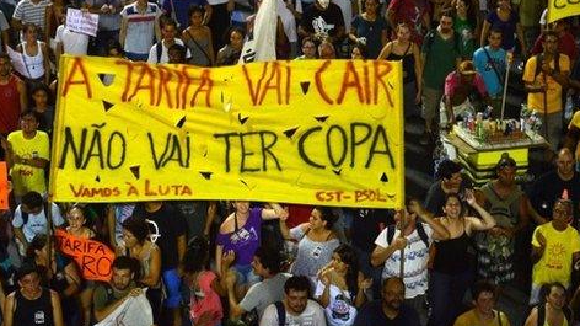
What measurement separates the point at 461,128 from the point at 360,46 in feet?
5.68

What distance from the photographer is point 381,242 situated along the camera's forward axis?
1137 centimetres

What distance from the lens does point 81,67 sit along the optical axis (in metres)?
9.99

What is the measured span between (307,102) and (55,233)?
2.55m

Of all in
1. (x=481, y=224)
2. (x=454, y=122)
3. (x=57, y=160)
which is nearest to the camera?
(x=57, y=160)

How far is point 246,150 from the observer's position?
10097 mm

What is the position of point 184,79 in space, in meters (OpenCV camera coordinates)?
(-0.73, -0.58, 10.12)

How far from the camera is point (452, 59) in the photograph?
15423 mm

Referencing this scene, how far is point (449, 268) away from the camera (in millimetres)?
11586

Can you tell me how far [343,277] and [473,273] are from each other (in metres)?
1.40

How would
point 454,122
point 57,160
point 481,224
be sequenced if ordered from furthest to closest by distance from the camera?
point 454,122 → point 481,224 → point 57,160

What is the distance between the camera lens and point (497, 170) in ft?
43.5

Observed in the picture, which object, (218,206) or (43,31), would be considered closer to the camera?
(218,206)

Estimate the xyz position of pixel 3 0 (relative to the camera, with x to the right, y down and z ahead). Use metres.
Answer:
(-3.32, -1.88, 16.87)

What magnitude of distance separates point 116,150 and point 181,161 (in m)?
0.45

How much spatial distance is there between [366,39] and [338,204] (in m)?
6.33

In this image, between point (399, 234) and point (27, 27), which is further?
point (27, 27)

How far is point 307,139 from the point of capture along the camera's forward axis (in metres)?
10.1

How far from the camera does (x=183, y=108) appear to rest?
1011 cm

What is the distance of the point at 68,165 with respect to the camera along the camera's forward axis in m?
9.96

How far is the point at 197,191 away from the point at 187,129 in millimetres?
429

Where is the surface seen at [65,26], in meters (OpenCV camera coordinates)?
(-2.40, -1.46, 15.59)

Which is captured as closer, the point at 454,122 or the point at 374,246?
the point at 374,246
